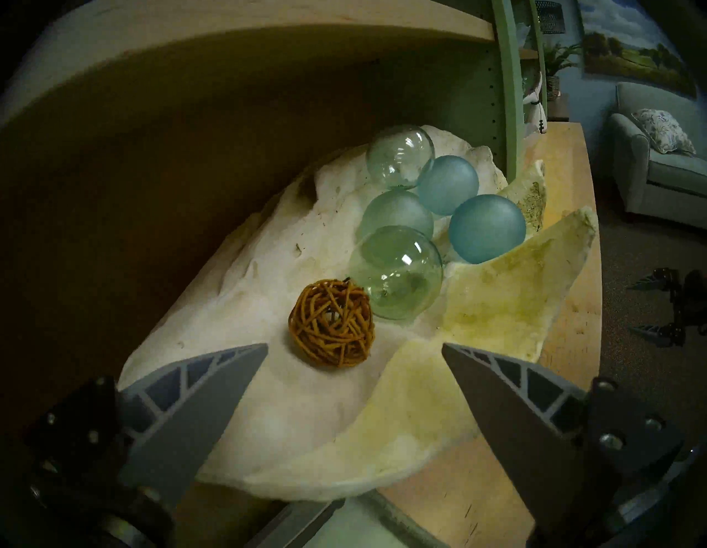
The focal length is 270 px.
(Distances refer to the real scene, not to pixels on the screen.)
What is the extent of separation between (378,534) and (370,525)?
1.0cm

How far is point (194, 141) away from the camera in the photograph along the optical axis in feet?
1.00

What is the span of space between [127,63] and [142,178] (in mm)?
265

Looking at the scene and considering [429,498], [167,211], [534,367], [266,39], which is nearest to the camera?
[534,367]

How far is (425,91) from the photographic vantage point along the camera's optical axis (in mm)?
493

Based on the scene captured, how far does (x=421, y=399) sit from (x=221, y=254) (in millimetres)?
263

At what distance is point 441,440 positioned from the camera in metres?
0.15

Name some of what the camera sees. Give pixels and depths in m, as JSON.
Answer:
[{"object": "big cream clam shell", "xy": [493, 305], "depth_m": 0.262}]

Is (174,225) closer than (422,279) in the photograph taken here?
No

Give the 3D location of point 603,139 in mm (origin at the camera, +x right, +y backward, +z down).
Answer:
(2238, -1898, -1214)

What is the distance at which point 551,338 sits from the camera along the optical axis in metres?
0.30

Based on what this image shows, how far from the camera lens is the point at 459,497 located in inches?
7.96

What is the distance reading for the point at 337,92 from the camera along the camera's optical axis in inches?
18.15

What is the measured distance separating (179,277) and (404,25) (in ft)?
1.18

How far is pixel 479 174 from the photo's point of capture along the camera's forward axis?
1.384 feet

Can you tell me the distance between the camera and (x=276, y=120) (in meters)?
0.39

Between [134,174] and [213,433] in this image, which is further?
[134,174]

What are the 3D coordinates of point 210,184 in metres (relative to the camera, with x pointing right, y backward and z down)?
(-0.187, -0.335, -0.120)
